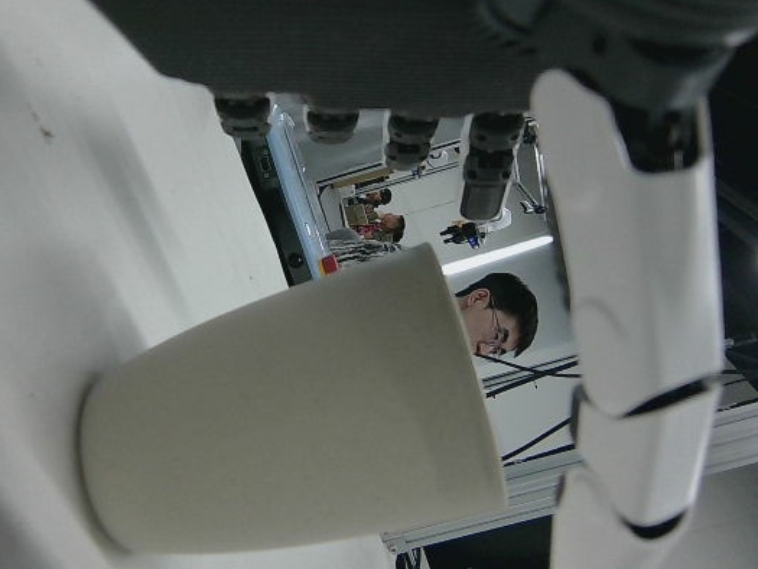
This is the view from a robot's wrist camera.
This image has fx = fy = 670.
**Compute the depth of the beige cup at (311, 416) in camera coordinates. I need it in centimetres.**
about 15.8 centimetres

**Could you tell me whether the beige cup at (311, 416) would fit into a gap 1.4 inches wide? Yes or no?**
no

